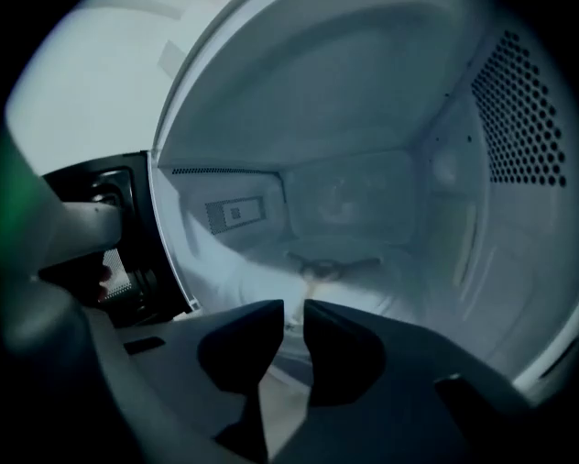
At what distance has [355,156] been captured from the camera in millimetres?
218

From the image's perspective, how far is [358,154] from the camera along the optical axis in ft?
0.694

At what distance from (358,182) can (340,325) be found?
0.255 metres

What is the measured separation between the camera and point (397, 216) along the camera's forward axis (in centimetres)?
21.8

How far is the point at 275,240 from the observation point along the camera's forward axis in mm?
329

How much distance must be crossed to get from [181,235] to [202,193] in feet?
0.226

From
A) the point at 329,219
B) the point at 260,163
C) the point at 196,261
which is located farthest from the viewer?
the point at 329,219

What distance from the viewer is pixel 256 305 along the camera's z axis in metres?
0.087

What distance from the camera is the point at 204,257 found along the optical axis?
192mm

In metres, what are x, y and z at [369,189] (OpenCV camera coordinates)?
(0.152, -0.081, 0.235)

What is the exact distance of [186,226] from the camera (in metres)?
0.167

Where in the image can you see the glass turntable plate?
(379,293)

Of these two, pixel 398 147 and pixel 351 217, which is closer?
pixel 398 147

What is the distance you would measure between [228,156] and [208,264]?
16.4 centimetres

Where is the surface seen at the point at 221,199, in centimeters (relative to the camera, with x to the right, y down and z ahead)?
(-11.8, -5.6, 22.2)

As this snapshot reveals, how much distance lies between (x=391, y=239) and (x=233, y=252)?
302 mm

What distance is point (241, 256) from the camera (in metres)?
0.253

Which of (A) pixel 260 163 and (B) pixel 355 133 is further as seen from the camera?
(A) pixel 260 163
